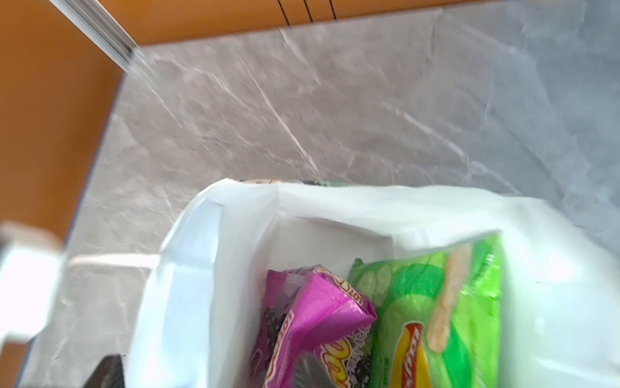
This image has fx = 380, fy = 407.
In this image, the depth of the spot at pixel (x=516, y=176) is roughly 0.448 m.
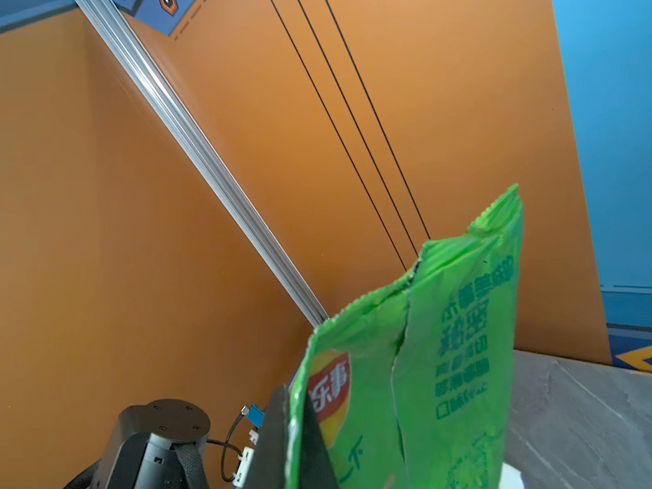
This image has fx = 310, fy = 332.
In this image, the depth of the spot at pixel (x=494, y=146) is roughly 0.415 m.
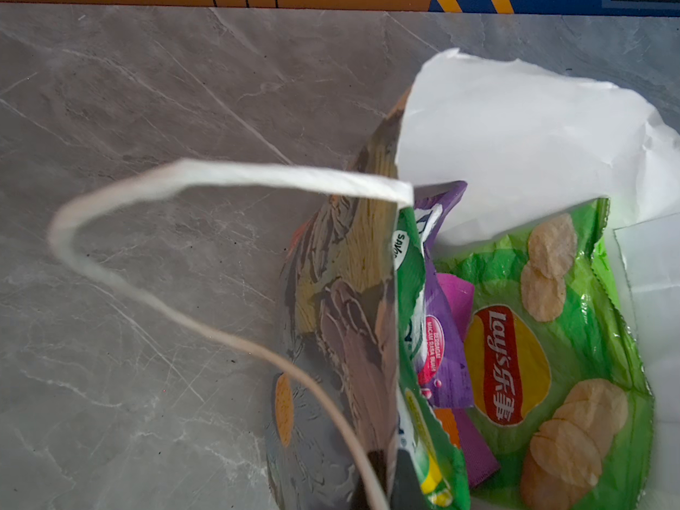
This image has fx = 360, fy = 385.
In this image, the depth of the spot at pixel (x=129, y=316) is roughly 0.362 m.
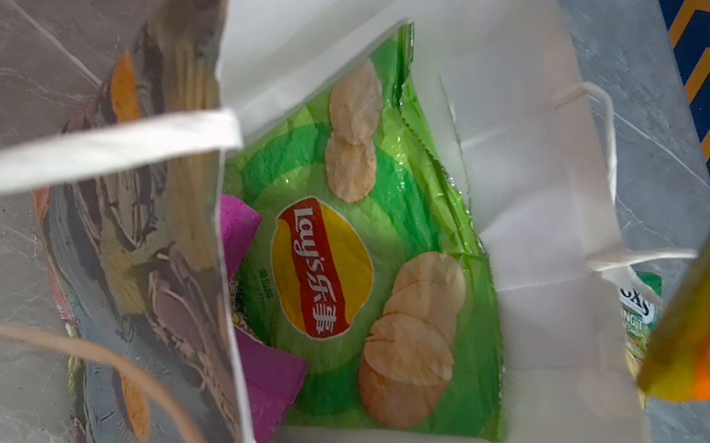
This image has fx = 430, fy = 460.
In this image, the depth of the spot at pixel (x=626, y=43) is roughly 0.670 m.
